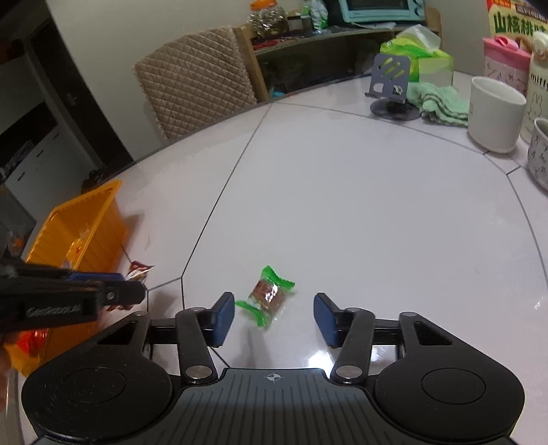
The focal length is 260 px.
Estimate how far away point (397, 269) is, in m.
0.192
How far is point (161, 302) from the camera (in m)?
0.235
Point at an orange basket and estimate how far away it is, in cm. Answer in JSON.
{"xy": [69, 232], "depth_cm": 34.9}
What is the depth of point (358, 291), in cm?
19.2
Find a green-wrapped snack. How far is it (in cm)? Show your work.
Position in the image: (267, 297)
Edges: (252, 313), (281, 278)
Apparent span = sqrt((281 - 252)**2 + (313 - 278)**2) = 45 px
True span ~ 3.6 cm
Depth = focal length * true span / apparent span = 260 * 3.6 / 45 = 20.8 cm
